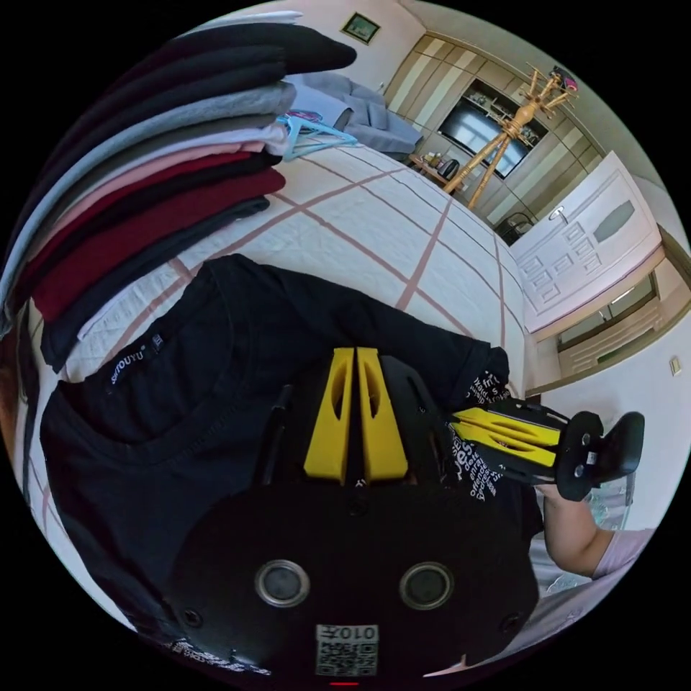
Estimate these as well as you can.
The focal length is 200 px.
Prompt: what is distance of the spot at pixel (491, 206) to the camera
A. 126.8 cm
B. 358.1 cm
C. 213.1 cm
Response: C

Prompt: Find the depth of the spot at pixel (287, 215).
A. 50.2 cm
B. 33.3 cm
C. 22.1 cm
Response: C

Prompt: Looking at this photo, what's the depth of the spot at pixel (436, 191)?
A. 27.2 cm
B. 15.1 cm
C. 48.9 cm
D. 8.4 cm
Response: C

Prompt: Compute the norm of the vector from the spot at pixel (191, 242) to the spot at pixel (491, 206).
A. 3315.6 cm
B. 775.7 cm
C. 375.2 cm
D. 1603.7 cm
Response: C

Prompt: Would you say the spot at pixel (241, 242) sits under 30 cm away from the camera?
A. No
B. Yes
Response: B

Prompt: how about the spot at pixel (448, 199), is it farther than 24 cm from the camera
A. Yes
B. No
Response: A

